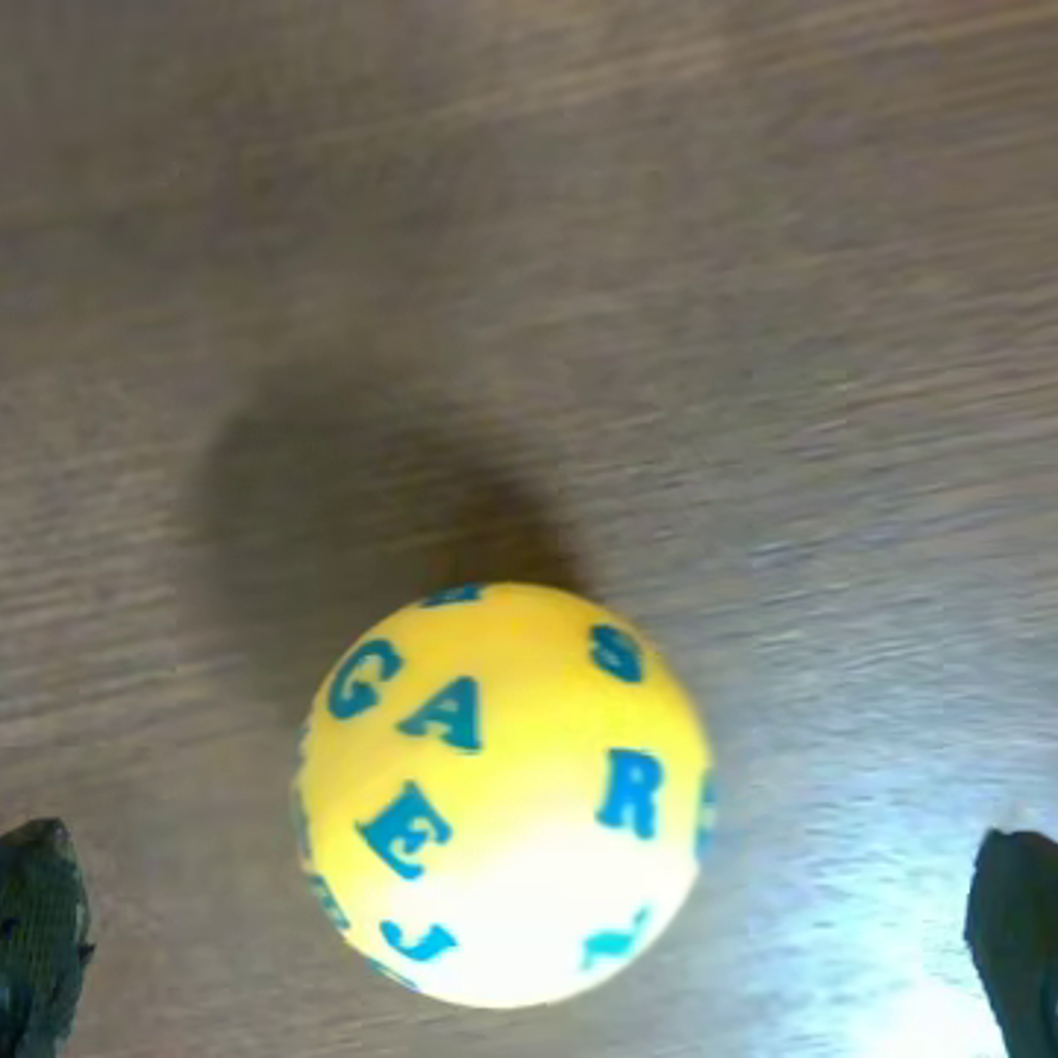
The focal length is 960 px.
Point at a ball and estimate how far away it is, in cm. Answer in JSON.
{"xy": [504, 794], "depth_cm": 12.7}
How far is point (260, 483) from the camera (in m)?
0.184
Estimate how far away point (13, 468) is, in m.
0.181
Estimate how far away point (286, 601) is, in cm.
18.7
